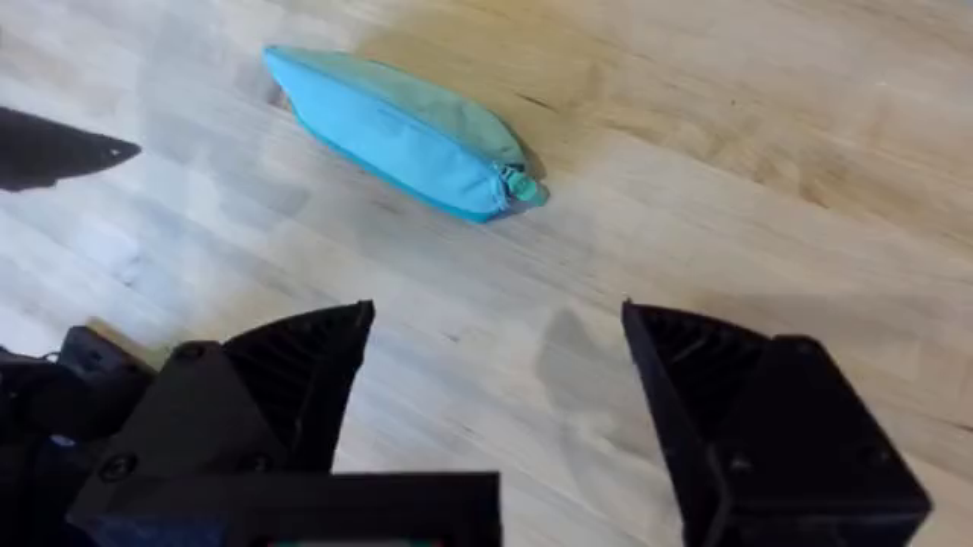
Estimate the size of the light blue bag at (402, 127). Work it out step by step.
True size ≈ 24.4 cm
Opposite edges: (265, 59), (544, 199)
Size in the image = sqrt((544 - 265)^2 + (199 - 59)^2) = 312 px
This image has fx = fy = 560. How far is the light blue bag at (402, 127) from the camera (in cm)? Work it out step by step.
Distance = focal length * true size / size in the image = 560 * 24.4 / 312 = 43.8 cm
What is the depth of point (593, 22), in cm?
46.1
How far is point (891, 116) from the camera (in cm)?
39.8
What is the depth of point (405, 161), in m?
0.436
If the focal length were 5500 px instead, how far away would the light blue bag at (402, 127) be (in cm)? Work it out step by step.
Distance = focal length * true size / size in the image = 5500 * 24.4 / 312 = 430.1 cm
